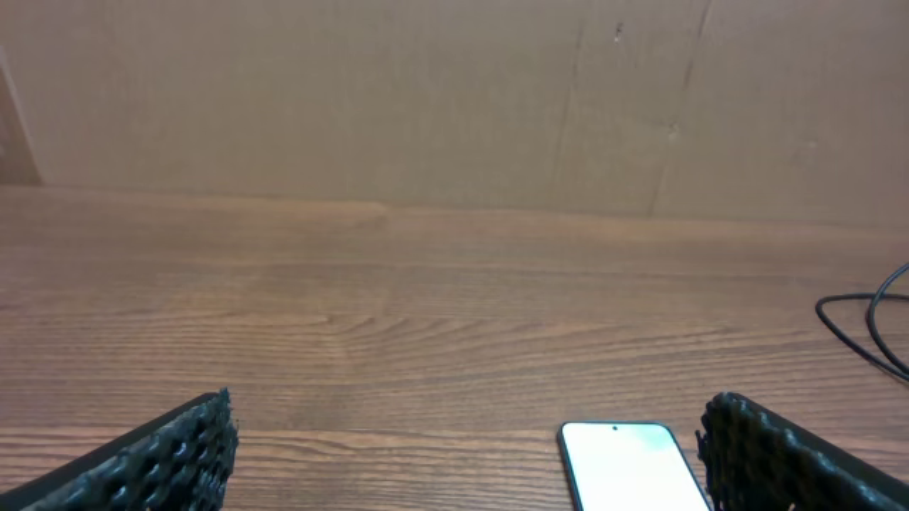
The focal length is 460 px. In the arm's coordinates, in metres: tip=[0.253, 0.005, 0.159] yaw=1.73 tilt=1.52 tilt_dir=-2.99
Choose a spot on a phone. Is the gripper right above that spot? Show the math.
Phone: at (627, 466)
Spot straight below the gripper: below the image
Offset right in the image: about 0.121 m
Offset up in the image: about 0.117 m
Image right, in the arm's axes = (cos(yaw), sin(yaw)) = (cos(1.73), sin(1.73)) = (-0.159, 0.987)
Image up, in the arm's axes = (-sin(yaw), cos(yaw)) = (-0.987, -0.159)
Move = offset right * image right + offset up * image up = 0.121 * (-0.159, 0.987) + 0.117 * (-0.987, -0.159) = (-0.135, 0.101) m
Goal = tip + move = (0.253, 0.005) + (-0.135, 0.101) = (0.118, 0.106) m
Length of the move = sqrt((-0.135)^2 + 0.101^2) = 0.169 m
Lined up (within 0.02 m)? 0.169 >= 0.02, so no
